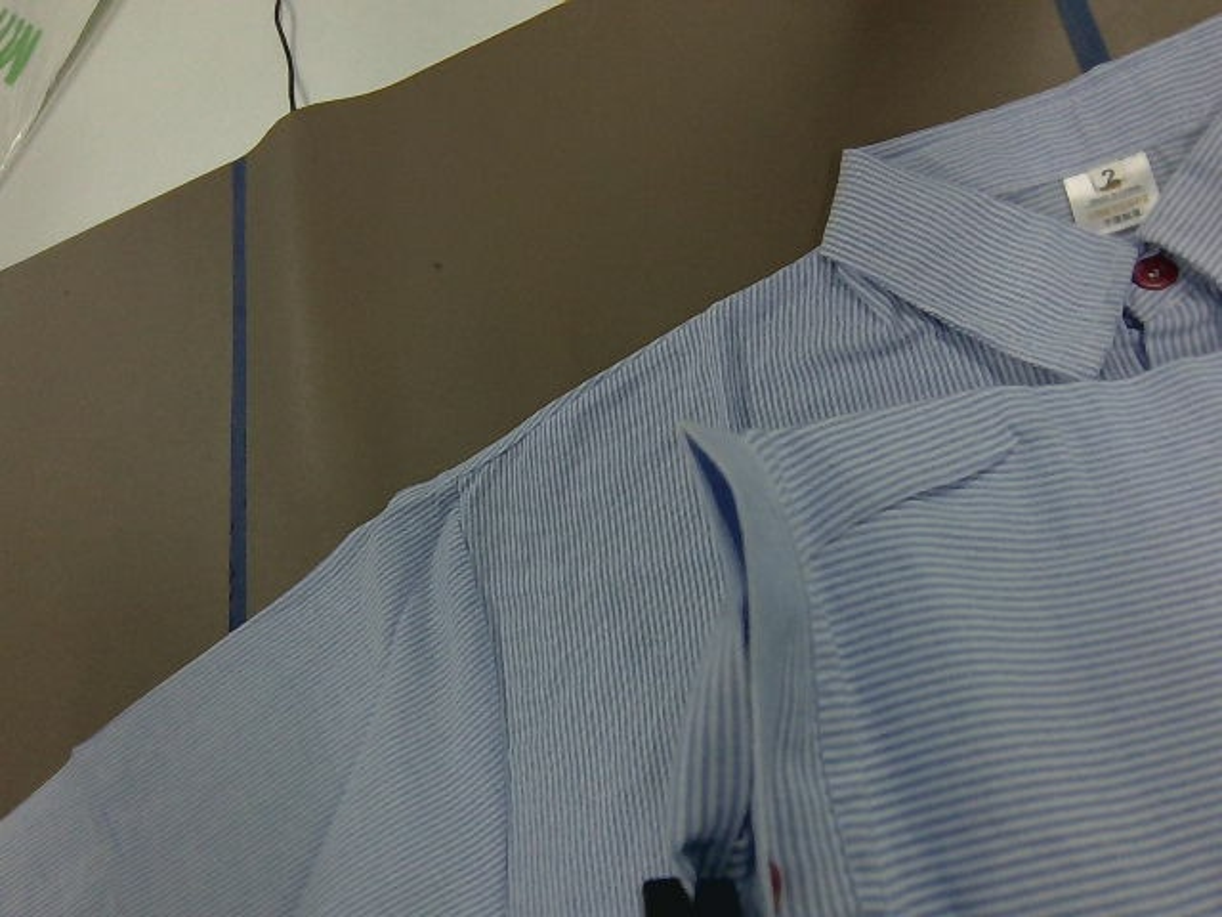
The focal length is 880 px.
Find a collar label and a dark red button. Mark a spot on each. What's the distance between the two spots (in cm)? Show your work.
Collar label: at (1114, 195), depth ≈ 29.9 cm
Dark red button: at (1156, 272), depth ≈ 28.5 cm
Offset across the image ≈ 2.9 cm
Depth offset = 29.9 − 28.5 = 1.4 cm
Total distance = √(offset across the image² + depth offset²) = √(2.9² + 1.4²) = 3.2 cm
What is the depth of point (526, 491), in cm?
36.0
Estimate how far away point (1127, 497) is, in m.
0.27
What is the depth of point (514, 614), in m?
0.35
